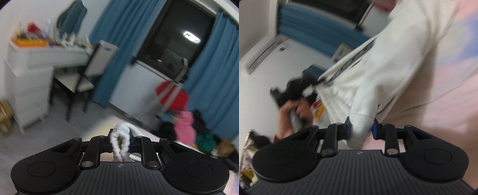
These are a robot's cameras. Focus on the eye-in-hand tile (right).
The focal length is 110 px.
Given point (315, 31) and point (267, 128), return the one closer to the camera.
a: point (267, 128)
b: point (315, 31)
a
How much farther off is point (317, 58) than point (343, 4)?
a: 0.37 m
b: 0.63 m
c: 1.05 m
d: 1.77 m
b
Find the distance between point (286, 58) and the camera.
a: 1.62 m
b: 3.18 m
a
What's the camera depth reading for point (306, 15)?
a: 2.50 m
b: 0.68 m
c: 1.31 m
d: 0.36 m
c
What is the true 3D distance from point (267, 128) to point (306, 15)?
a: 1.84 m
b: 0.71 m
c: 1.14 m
a
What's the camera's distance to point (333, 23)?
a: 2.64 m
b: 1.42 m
b
